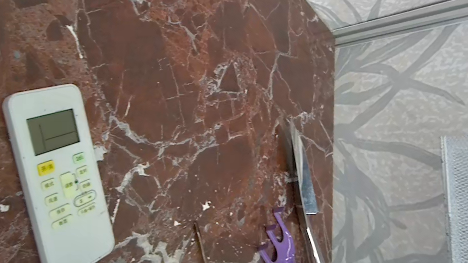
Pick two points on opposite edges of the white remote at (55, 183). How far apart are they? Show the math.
Actual span ~ 5.5 cm
Edge pixels: (23, 191), (99, 173)
Span in the image = sqrt((99 - 23)**2 + (191 - 173)**2) = 78 px
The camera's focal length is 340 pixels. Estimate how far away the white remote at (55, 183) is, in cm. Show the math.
Distance from the camera = focal length * actual span / span in the image = 340 * 5.5 / 78 = 24.0 cm
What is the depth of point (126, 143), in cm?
31.6
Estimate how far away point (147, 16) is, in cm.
34.9
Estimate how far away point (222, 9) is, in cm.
44.9
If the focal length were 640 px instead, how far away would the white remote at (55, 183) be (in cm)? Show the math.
Distance from the camera = focal length * actual span / span in the image = 640 * 5.5 / 78 = 45.1 cm
